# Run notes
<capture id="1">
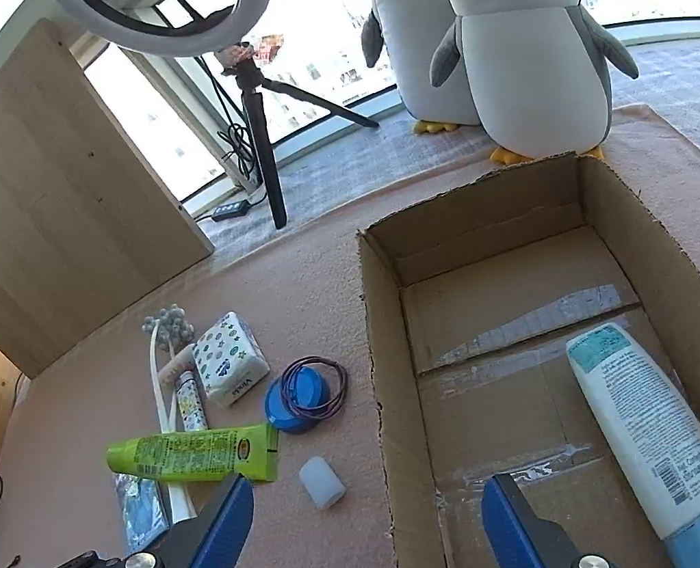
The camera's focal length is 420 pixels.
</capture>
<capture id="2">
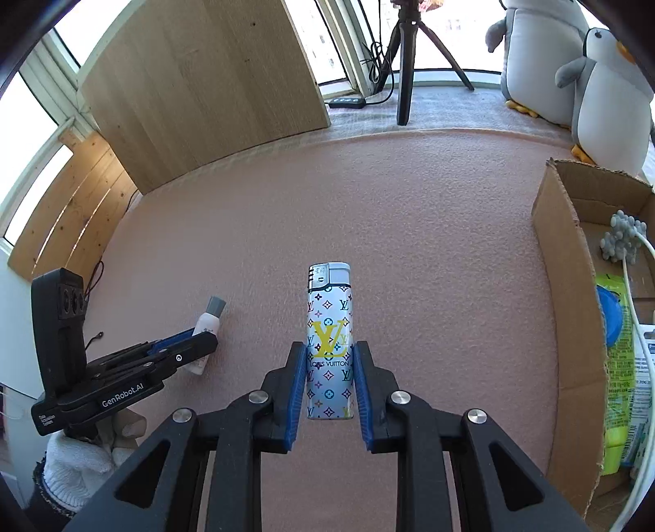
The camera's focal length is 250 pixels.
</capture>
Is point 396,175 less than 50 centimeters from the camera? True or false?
True
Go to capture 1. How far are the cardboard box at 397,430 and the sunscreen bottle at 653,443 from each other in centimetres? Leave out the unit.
12.5
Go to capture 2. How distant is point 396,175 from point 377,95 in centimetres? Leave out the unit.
23.1
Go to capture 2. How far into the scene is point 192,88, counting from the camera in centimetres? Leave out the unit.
29.4
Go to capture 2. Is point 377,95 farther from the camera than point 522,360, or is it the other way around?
point 377,95
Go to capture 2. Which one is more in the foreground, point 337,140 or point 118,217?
point 337,140
